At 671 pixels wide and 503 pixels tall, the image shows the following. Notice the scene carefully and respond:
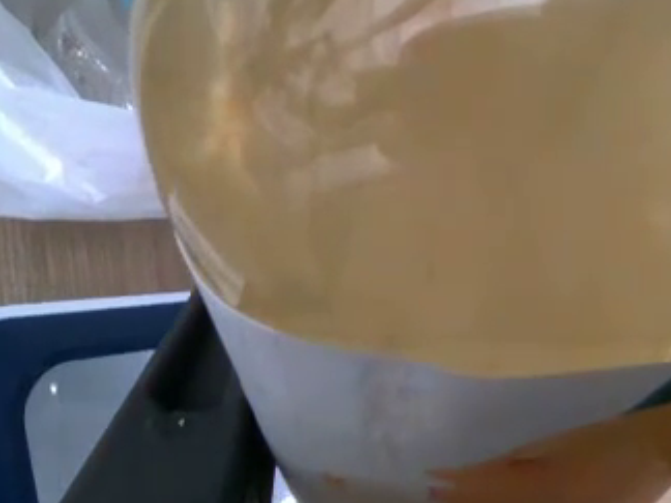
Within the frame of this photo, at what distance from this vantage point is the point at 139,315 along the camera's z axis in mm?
177

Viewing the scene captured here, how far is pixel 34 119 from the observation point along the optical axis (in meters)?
0.17

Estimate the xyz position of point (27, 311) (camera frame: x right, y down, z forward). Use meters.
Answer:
(-0.069, 0.013, 0.160)

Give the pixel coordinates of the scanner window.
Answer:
[75,425]

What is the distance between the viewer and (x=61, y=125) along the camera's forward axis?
17.1cm

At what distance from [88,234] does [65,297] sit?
0.082 ft

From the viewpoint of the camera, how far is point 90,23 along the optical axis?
248mm

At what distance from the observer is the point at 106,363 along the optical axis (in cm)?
16.7

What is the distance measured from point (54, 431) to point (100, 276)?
9.4cm

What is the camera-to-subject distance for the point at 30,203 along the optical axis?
18.3 cm

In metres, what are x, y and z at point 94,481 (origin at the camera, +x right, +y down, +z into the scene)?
(-0.026, 0.025, 0.077)

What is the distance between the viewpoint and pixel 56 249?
232mm

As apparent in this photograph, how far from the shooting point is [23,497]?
0.14 metres

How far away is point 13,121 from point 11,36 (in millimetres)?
20

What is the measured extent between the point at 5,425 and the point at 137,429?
80 millimetres
